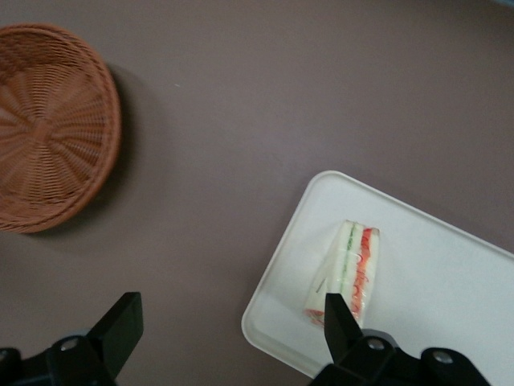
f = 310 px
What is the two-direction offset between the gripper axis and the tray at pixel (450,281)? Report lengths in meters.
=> right by 0.265m / down by 0.098m
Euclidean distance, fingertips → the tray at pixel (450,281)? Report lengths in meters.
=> 0.364m
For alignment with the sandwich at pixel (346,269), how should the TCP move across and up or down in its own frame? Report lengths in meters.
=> right by 0.116m / down by 0.065m
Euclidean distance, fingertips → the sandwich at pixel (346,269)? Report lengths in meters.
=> 0.233m
